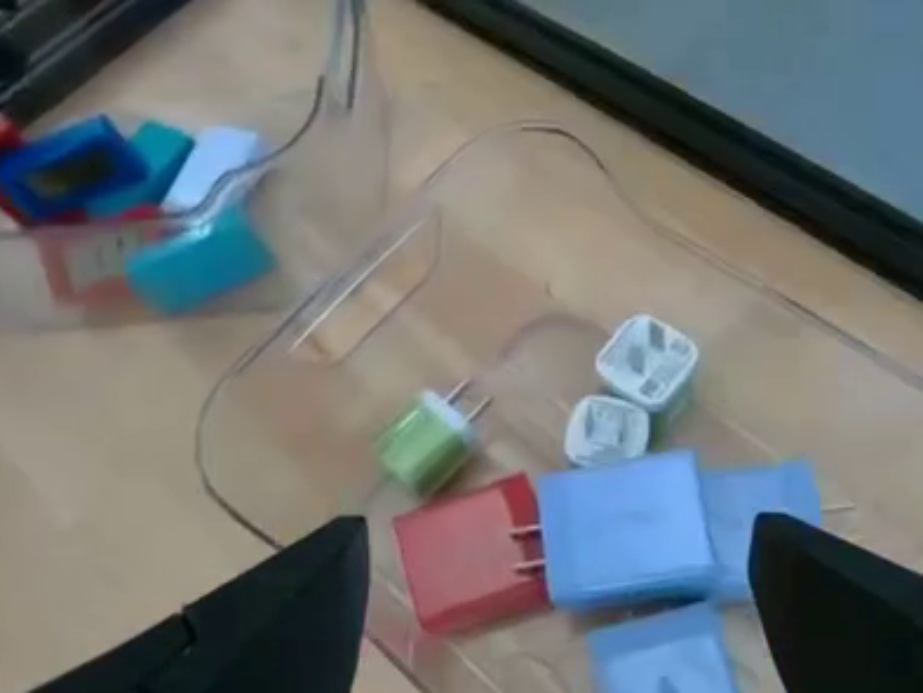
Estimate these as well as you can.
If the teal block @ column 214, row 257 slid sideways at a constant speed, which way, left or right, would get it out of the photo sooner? left
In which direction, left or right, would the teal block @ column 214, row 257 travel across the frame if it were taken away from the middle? left
